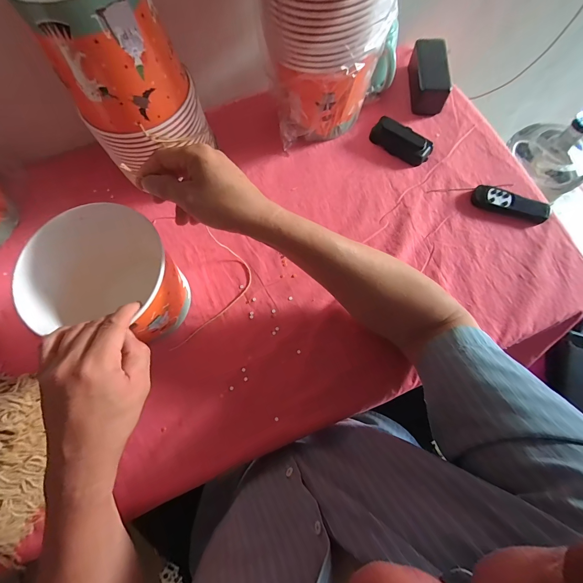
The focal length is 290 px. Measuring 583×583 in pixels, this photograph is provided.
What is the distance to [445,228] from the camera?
1.553ft

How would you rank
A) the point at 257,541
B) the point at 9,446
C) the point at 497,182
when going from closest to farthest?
the point at 257,541 < the point at 9,446 < the point at 497,182

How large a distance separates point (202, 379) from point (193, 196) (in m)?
0.248

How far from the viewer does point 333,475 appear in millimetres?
324

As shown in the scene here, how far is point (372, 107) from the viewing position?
533 millimetres

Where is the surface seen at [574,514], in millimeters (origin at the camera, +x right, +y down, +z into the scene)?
(176, 138, 182)

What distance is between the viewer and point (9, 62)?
448 mm

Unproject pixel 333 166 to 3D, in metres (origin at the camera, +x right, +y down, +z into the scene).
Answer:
(0.074, -0.221, 0.517)

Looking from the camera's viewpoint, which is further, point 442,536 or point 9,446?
point 9,446

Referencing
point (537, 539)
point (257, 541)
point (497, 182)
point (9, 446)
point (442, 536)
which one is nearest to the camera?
point (537, 539)

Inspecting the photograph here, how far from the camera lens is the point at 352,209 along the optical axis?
48.7 cm

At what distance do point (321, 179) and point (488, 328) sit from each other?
35.2cm

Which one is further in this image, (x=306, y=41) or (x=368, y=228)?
(x=368, y=228)

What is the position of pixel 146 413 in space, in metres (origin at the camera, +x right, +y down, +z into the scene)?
(-0.195, 0.164, 0.392)

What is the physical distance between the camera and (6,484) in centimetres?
35.7

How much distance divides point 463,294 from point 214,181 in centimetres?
38.9

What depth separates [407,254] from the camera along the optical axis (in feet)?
1.509

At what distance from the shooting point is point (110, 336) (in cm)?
26.3

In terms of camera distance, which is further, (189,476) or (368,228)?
(368,228)

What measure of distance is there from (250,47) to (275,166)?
203 mm

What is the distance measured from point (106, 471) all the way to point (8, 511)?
0.222m

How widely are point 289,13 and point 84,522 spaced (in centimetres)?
56.8

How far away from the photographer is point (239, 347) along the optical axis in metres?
0.423
